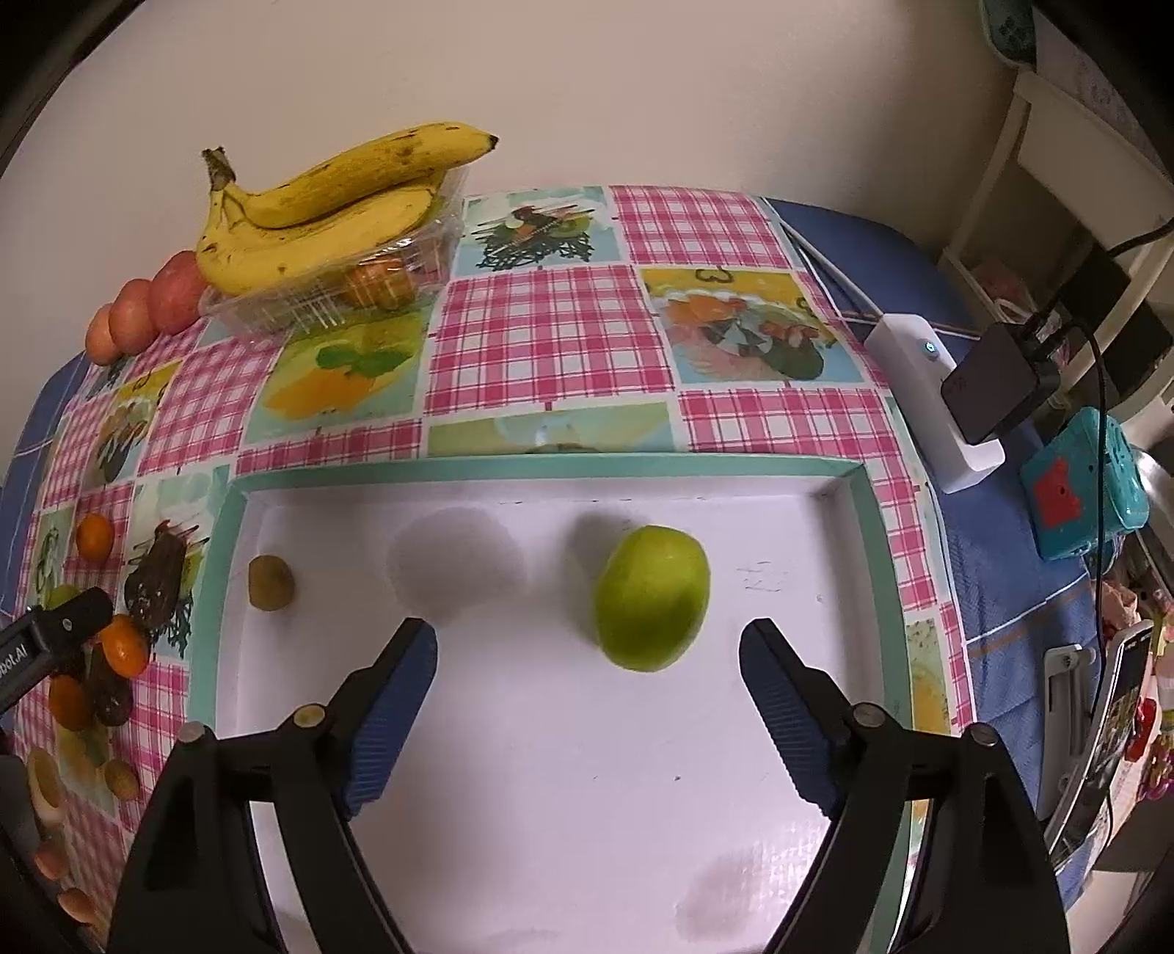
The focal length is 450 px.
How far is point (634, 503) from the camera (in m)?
0.19
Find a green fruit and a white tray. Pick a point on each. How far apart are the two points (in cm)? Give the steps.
Green fruit: pixel (650, 599), depth ≈ 13.7 cm
White tray: pixel (869, 511), depth ≈ 16.1 cm
Difference across the image ≈ 10.2 cm
Depth difference = 16.1 − 13.7 = 2.4 cm
Straight-line distance = √(difference across the image² + depth difference²) = √(10.2² + 2.4²) = 10.5 cm
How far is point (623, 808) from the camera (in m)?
0.14
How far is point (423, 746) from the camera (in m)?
0.15
